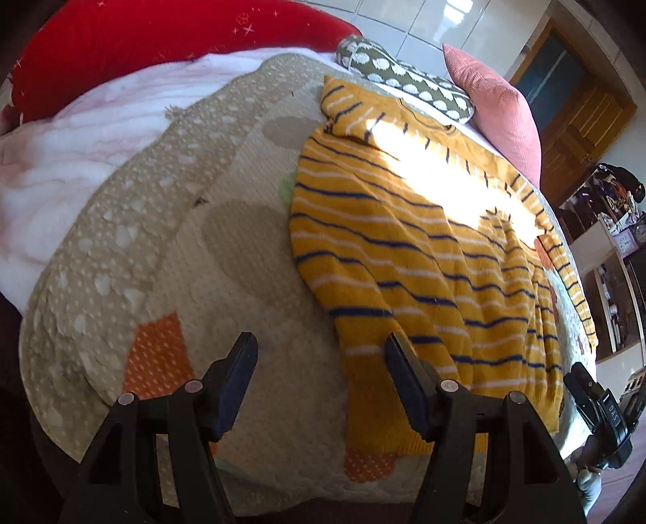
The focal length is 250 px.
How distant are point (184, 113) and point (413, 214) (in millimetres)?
283

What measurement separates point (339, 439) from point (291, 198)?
180mm

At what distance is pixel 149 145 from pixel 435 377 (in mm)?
285

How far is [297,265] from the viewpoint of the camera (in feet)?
0.523

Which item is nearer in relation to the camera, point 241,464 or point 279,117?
point 241,464

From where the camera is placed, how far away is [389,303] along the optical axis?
158 mm

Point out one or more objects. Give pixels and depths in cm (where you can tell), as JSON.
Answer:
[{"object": "green patterned cushion", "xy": [404, 81], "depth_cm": 46.7}, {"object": "pale pink blanket", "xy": [81, 153]}, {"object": "pink pillow", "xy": [497, 105], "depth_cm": 38.9}, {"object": "quilt", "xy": [242, 262], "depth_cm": 14.8}, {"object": "red pillow", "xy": [162, 44]}, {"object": "yellow knit sweater", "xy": [404, 242], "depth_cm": 18.5}]

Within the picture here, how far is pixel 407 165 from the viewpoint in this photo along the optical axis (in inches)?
10.76

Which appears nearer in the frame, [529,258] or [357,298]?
[357,298]

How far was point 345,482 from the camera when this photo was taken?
11.1 centimetres

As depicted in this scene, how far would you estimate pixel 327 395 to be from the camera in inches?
5.06

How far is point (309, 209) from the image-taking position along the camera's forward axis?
18.4 cm

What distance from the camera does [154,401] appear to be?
0.211 feet

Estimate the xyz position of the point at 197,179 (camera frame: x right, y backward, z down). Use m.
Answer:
(-0.101, -0.175, -0.075)

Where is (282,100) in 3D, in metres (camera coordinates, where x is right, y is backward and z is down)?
(-0.054, -0.286, -0.240)

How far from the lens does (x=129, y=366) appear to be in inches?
3.99

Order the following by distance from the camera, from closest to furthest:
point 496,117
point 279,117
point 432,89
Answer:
point 279,117 → point 496,117 → point 432,89

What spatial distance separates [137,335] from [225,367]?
0.236 feet
